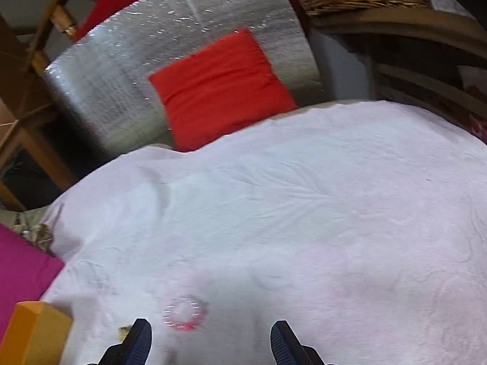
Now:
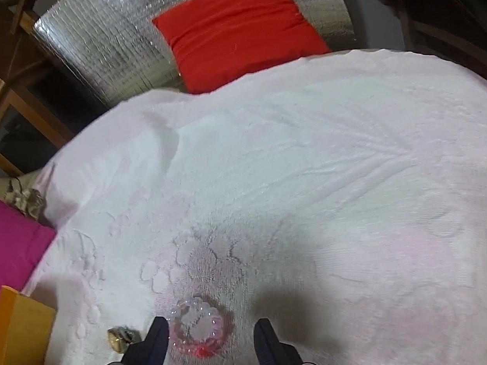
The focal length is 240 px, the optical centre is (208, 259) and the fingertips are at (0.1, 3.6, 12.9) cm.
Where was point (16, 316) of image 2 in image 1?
[40, 320]
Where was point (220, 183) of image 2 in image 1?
[201, 226]
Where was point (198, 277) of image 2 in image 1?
[186, 284]
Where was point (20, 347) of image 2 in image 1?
[42, 345]
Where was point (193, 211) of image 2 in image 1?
[182, 245]
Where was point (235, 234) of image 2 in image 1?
[209, 257]
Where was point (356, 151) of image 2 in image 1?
[289, 200]
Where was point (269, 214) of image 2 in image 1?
[229, 244]
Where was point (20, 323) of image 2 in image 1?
[44, 326]
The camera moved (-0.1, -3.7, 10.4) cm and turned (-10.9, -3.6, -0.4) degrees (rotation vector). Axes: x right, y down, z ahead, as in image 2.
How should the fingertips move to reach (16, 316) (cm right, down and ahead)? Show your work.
In image 1: (40, 320)
Lens distortion: too large to triangulate
Estimated depth ≈ 22.0 cm
Right of the camera ≈ -23.8 cm
Down from the camera ≈ 7.1 cm
From the fingertips = (right, down, depth) − fingertips = (-23.8, 7.1, 22.0) − (0.1, 3.6, 12.9) = (-23.9, 3.5, 9.1) cm
Is that point where the fingertips would close? no
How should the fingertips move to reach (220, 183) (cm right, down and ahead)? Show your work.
In image 1: (201, 226)
Lens distortion: small
Without the rotation = (201, 226) rotated by (10.9, 3.6, 0.4) degrees = (217, 178)
Parallax in y = 178 − 183 = -5 px, too small to triangulate
Estimated depth ≈ 22.0 cm
Right of the camera ≈ 1.2 cm
Down from the camera ≈ -7.2 cm
From the fingertips = (right, down, depth) − fingertips = (1.2, -7.2, 22.0) − (0.1, 3.6, 12.9) = (1.1, -10.8, 9.1) cm
Is that point where the fingertips would close? no
